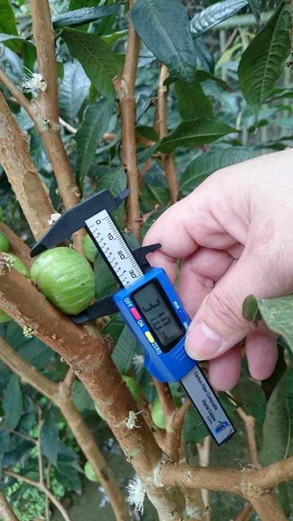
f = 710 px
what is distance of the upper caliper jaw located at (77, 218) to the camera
around 35.2 centimetres

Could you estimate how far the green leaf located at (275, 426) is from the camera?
around 34.7 centimetres

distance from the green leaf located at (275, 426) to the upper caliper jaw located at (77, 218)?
around 14.1 centimetres

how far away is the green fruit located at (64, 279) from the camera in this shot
around 33.4 centimetres

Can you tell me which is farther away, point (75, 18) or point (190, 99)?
point (190, 99)

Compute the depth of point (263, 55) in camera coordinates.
around 41.4 centimetres

